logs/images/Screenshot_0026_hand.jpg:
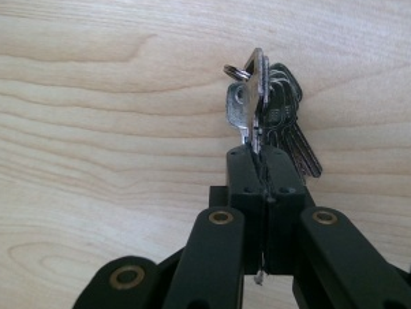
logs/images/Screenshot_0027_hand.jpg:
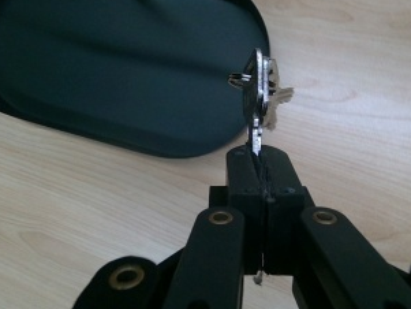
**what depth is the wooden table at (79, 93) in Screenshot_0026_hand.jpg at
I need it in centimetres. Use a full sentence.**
Looking through the camera, the wooden table at (79, 93) in Screenshot_0026_hand.jpg is about 15.0 cm away.

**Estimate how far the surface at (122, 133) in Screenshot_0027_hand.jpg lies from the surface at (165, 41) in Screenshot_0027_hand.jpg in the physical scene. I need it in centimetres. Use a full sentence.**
The actual distance between the surface at (165, 41) in Screenshot_0027_hand.jpg and the surface at (122, 133) in Screenshot_0027_hand.jpg is close to 9.1 cm.

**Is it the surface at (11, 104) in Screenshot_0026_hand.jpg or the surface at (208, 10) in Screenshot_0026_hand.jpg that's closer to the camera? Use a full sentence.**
Out of the surface at (11, 104) in Screenshot_0026_hand.jpg and the surface at (208, 10) in Screenshot_0026_hand.jpg, closest to the camera is the surface at (208, 10) in Screenshot_0026_hand.jpg.

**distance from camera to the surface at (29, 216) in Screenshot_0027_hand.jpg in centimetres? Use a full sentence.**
From where the picture was taken, the surface at (29, 216) in Screenshot_0027_hand.jpg is about 30.9 cm away.

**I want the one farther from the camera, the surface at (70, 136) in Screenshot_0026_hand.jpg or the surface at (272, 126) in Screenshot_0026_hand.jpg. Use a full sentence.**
From the camera's viewpoint, the farther of the surface at (70, 136) in Screenshot_0026_hand.jpg and the surface at (272, 126) in Screenshot_0026_hand.jpg is the surface at (70, 136) in Screenshot_0026_hand.jpg.

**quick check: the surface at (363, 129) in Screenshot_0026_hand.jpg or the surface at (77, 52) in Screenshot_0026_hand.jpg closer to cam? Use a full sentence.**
The nearer to the camera, of the surface at (363, 129) in Screenshot_0026_hand.jpg and the surface at (77, 52) in Screenshot_0026_hand.jpg, is the surface at (363, 129) in Screenshot_0026_hand.jpg.

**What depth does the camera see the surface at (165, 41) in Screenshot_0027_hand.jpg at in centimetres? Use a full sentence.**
The range from the camera to the surface at (165, 41) in Screenshot_0027_hand.jpg is 26.5 cm.

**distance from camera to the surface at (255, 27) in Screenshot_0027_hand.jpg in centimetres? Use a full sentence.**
From the look of it, the surface at (255, 27) in Screenshot_0027_hand.jpg is 24.7 cm from the camera.

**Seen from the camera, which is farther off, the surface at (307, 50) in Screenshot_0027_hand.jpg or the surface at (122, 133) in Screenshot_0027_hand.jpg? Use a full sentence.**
For the surface at (307, 50) in Screenshot_0027_hand.jpg versus the surface at (122, 133) in Screenshot_0027_hand.jpg, the deeper object is the surface at (122, 133) in Screenshot_0027_hand.jpg.

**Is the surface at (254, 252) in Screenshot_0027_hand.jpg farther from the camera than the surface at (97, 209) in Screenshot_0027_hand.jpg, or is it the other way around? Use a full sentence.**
Of the surface at (254, 252) in Screenshot_0027_hand.jpg and the surface at (97, 209) in Screenshot_0027_hand.jpg, the one with the larger depth is the surface at (97, 209) in Screenshot_0027_hand.jpg.

